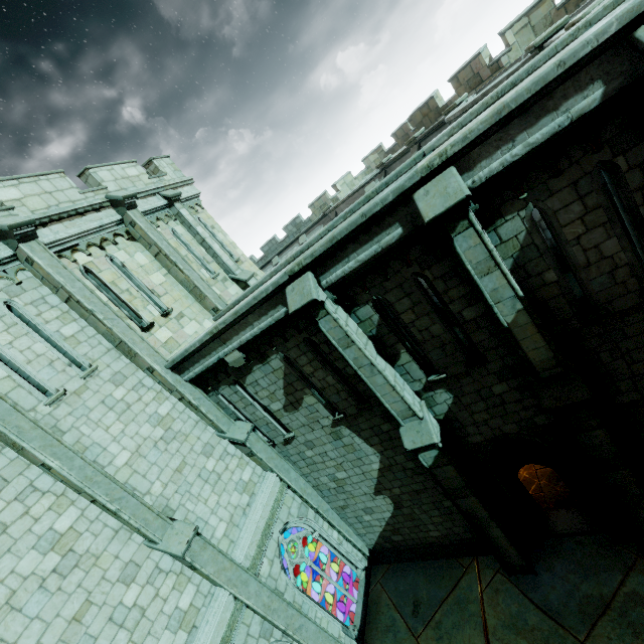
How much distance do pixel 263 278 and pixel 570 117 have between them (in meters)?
8.57

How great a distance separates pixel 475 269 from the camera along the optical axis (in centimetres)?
577

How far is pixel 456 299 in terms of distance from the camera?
261 inches

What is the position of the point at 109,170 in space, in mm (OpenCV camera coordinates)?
(-7787, -5541, 11781)

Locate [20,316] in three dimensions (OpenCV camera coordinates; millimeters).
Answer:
(-7561, -139, 8078)

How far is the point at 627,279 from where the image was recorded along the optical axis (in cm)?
566

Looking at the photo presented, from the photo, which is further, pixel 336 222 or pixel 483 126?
pixel 336 222

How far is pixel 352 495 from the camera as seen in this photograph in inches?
427

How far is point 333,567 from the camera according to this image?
1134 cm

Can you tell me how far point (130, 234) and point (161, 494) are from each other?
340 inches

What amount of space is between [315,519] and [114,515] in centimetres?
637

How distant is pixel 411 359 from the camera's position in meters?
7.68

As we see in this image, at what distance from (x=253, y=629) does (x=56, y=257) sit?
1096 centimetres

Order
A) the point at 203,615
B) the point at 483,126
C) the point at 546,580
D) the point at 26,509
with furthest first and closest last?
the point at 546,580
the point at 203,615
the point at 26,509
the point at 483,126

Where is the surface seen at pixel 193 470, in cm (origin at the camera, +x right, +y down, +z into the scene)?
(-363, 420, 911)

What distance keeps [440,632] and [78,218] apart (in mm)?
16245

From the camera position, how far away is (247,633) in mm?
8039

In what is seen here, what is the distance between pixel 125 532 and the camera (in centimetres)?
737

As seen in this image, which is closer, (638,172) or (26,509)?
(638,172)

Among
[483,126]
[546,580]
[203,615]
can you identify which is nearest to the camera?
[483,126]

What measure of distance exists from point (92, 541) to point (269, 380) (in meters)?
5.13

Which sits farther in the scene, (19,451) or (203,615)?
(203,615)

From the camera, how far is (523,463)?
27.2 ft
